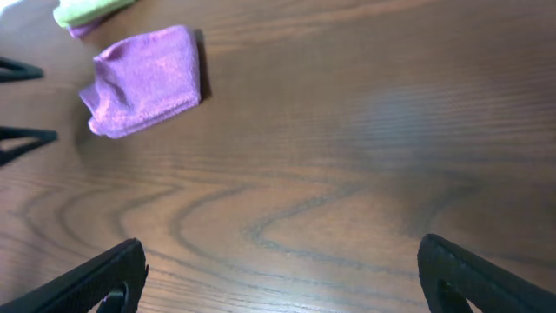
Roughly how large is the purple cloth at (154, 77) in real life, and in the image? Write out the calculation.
True size ≈ 16.0 cm
Edge pixels: (83, 101), (197, 63)
Size in pixels = √((197 − 83)² + (101 − 63)²) = 120 px
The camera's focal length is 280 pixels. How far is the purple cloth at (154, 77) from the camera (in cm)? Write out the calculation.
Depth = focal length × true size ÷ size in pixels = 280 × 16.0 ÷ 120 = 37.3 cm
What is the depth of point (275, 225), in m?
0.256
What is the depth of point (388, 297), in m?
0.203
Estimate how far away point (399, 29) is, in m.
0.274
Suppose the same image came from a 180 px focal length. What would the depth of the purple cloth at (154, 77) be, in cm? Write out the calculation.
Depth = focal length × true size ÷ size in pixels = 180 × 16.0 ÷ 120 = 24.0 cm
